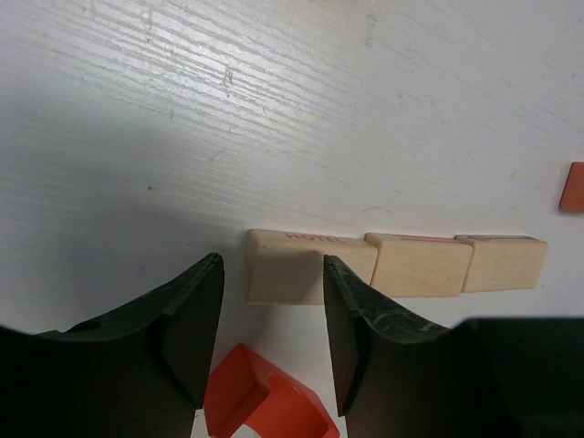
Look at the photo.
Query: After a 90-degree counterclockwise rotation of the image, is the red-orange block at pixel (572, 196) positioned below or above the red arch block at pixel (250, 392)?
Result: above
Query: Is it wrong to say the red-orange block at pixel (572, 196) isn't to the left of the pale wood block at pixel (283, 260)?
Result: no
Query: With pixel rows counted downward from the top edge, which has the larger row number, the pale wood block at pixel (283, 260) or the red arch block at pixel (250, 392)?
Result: the red arch block
